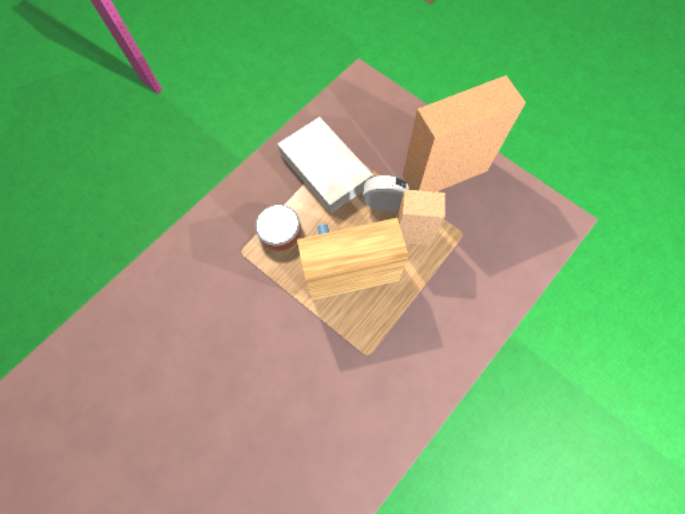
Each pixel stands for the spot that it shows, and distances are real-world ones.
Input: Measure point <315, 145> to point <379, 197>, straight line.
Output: Around 18.0 centimeters
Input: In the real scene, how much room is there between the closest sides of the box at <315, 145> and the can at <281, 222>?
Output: Around 5.8 centimeters
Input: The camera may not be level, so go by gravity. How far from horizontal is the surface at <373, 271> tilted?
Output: Around 90 deg
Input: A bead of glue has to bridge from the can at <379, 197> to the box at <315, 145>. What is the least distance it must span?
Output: Around 0.9 centimeters
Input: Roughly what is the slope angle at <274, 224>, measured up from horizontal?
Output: Around 0 deg
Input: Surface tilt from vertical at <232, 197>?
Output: Around 90 deg
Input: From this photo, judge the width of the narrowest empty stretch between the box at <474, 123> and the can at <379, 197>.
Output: Around 1.8 centimeters
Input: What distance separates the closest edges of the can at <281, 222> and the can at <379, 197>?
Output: Around 12.7 centimeters
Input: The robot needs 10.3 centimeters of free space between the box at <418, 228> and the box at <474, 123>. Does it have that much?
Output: No
